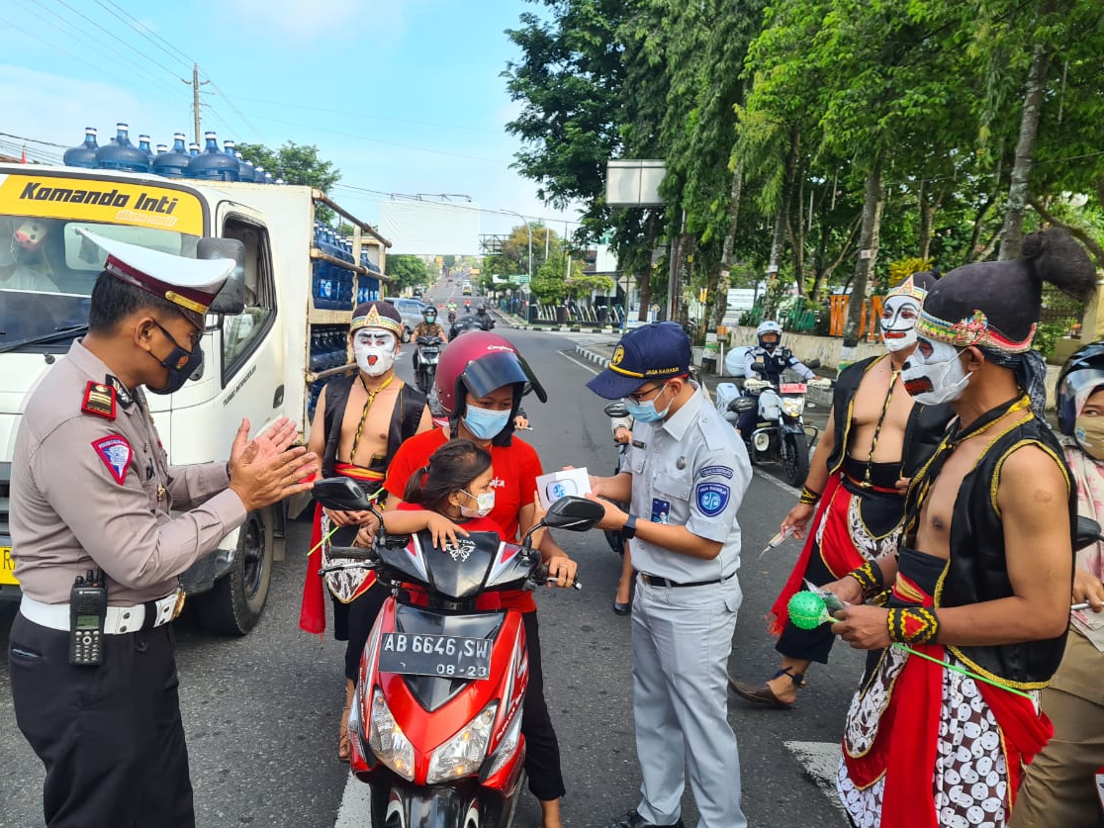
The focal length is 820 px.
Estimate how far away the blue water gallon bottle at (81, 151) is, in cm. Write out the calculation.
Endpoints: (87, 127), (87, 168)
Actual span: about 30.9 cm
Span in the image = 168 - 127 = 41 px
Distance from the camera = focal length * actual span / span in the image = 820 * 30.9 / 41 = 618.0 cm
